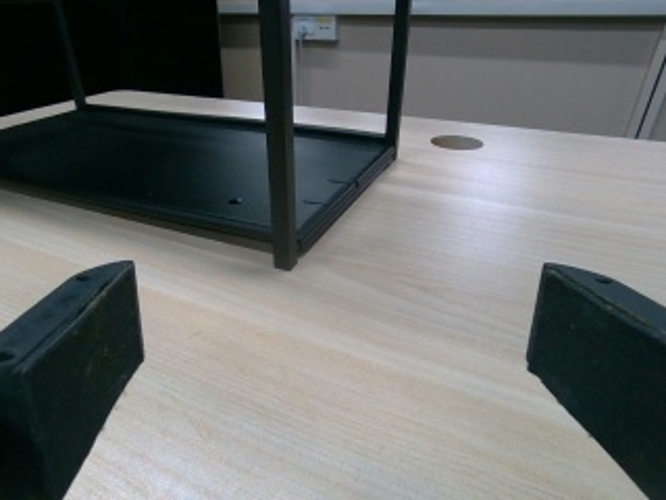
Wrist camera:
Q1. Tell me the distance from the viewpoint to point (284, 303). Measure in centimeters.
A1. Depth: 27.3 centimeters.

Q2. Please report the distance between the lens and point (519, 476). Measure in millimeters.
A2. Roughly 182 millimeters from the viewpoint.

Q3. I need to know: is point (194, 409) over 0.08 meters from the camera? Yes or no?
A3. Yes

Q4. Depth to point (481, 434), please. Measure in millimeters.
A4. Around 198 millimeters.

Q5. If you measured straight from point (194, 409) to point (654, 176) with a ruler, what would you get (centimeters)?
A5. ~53.4 centimeters

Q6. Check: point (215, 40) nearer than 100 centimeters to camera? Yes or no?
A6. No

